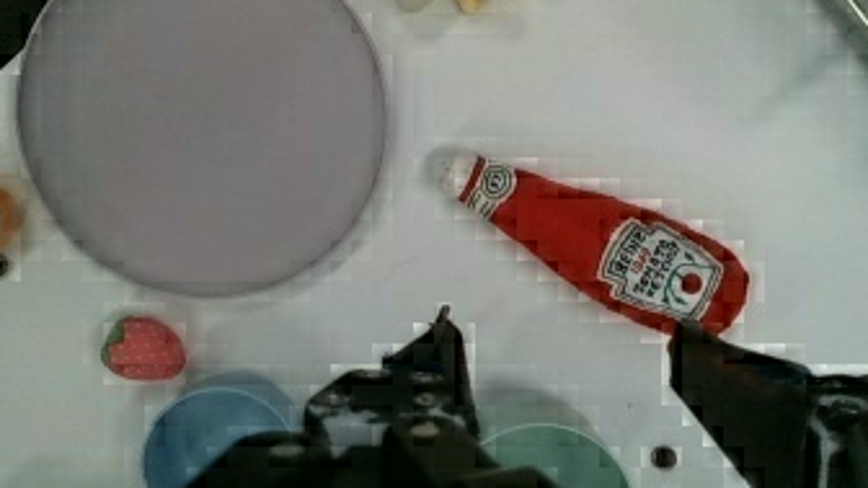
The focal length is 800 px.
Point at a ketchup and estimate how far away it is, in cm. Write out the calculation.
Location: (598, 249)
Edge pixels: (471, 178), (739, 312)
Span in pixels = √((739 - 471)² + (312 - 178)²) = 300 px
Actual span ≈ 20.5 cm
Depth = focal length · actual span / span in pixels = 800 · 20.5 / 300 = 54.7 cm
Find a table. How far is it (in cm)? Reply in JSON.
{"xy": [838, 169], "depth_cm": 57.0}
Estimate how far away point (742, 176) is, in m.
0.568
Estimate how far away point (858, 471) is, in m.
0.113
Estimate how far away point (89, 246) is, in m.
0.553
